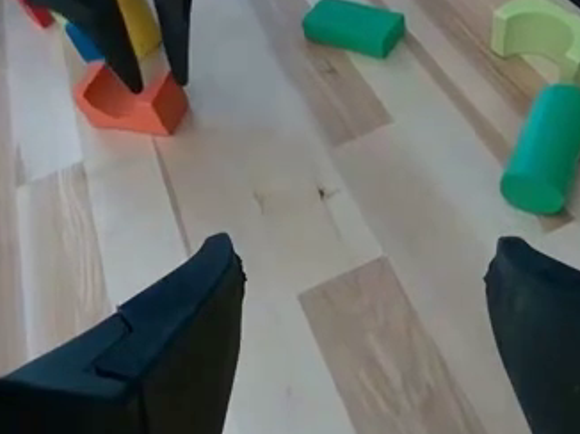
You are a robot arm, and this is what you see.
Question: Looking through the wrist camera, on which side of the gripper would you not find the pale green arch: left or right?
Answer: Left.

Question: Project the centers of the green cylinder near x=548, y=146 and the small green block near x=354, y=24 onto the image's horizontal axis. Which end of the resulting interval, right or left, comes from the small green block near x=354, y=24?
Answer: Left.

Question: The gripper is over the pale green arch and must go to the small green block near x=354, y=24. Which way across the image should it move, right or left?
Answer: Left.

Question: Which side of the green cylinder near x=548, y=146 is its far side from the gripper, left or right, as the camera sees it?
Answer: Right.

